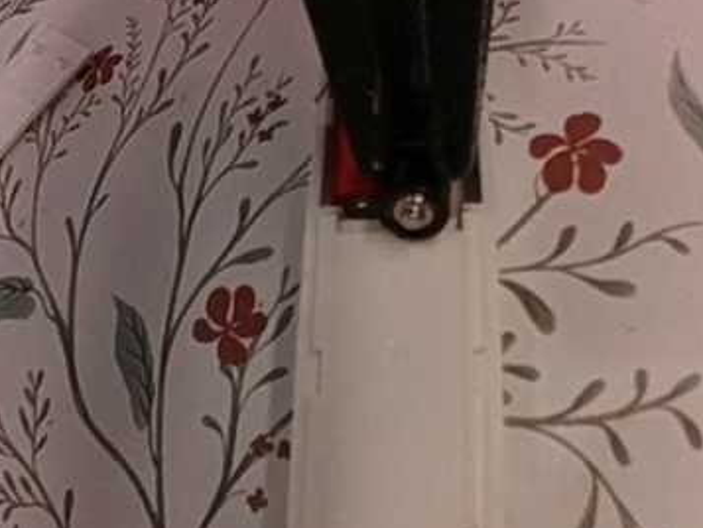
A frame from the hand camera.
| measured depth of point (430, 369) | 0.09 meters |
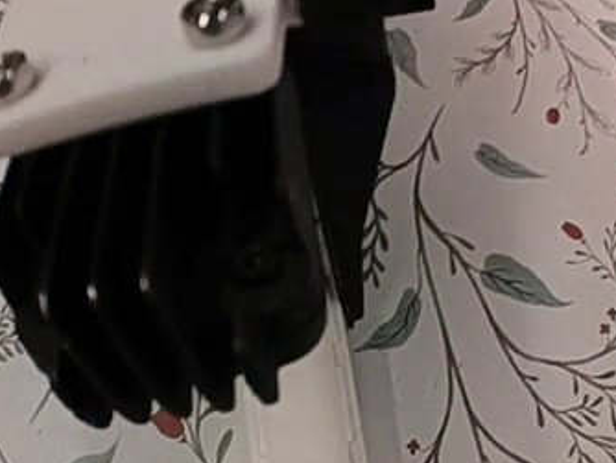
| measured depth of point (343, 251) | 0.15 meters |
